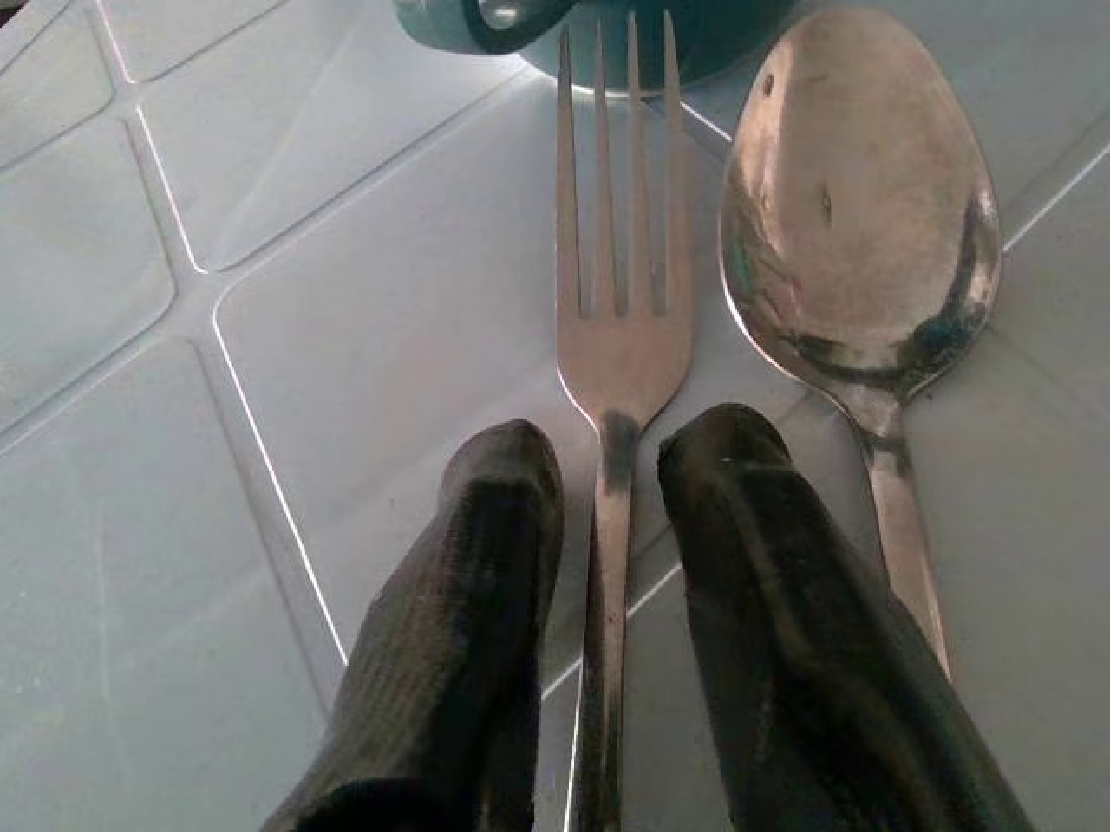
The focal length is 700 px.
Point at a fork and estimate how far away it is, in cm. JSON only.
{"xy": [625, 361], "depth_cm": 11.4}
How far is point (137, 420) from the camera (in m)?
0.127
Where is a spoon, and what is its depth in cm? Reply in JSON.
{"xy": [862, 210], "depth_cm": 11.0}
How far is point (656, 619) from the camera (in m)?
0.097
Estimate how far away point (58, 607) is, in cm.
11.3
